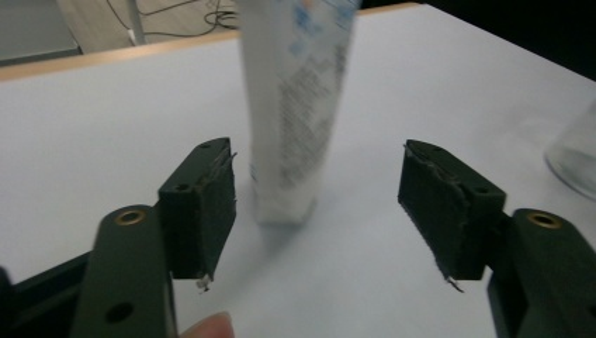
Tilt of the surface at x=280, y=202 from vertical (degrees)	8
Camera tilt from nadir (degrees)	43
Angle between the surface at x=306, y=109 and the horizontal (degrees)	82
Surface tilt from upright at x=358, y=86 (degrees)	90
